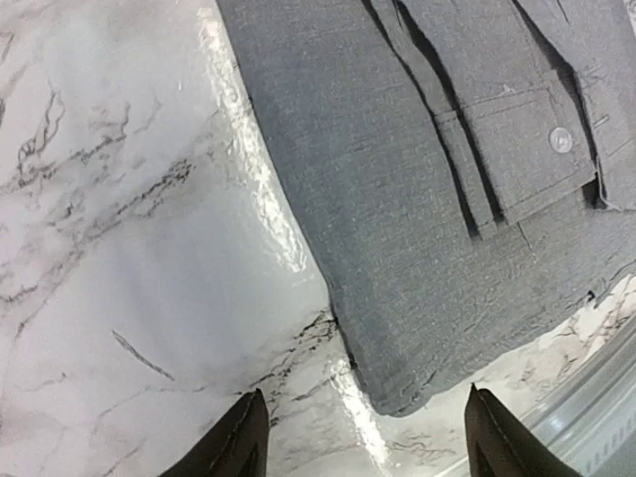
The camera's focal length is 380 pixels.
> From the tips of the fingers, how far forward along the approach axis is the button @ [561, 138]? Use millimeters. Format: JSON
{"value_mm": 94}
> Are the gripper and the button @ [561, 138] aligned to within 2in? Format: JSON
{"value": false}
